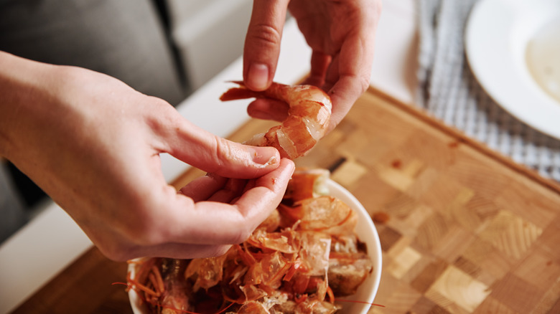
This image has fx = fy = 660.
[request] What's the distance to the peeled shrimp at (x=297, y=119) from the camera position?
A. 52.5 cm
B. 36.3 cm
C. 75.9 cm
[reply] B. 36.3 cm
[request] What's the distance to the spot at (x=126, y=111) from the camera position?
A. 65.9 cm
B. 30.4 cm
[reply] B. 30.4 cm
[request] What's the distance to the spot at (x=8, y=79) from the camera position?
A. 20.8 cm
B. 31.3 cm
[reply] B. 31.3 cm
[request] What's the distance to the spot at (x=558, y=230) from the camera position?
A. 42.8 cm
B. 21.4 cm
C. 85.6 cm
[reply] A. 42.8 cm
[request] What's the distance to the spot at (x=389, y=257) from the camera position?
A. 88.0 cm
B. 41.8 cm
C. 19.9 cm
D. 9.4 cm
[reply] B. 41.8 cm
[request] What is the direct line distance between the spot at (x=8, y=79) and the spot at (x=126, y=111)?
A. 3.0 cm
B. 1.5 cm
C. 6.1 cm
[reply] C. 6.1 cm
